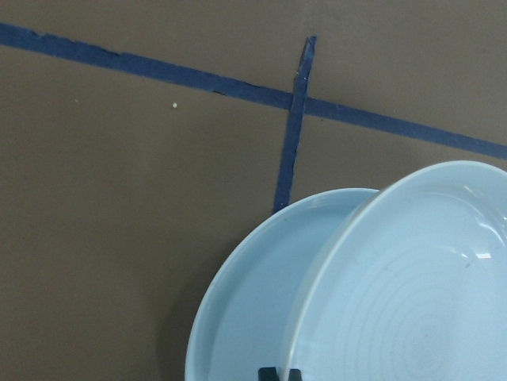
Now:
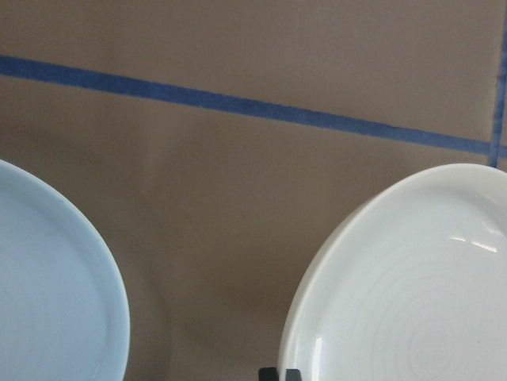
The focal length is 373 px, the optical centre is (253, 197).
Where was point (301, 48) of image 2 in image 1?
out of view
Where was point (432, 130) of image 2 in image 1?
out of view
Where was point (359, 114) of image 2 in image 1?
out of view
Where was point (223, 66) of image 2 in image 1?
out of view
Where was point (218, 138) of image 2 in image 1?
out of view
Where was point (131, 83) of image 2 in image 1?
[466, 140]
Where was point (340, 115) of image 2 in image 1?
out of view
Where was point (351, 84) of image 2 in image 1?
out of view
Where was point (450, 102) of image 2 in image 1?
out of view
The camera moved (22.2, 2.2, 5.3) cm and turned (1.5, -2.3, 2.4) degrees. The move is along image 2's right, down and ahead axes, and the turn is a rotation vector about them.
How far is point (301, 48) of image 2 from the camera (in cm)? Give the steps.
In image 1: out of view, so can't triangulate
Depth ≈ 22.9 cm
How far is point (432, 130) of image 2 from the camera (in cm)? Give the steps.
In image 1: out of view, so can't triangulate
Depth ≈ 26.3 cm
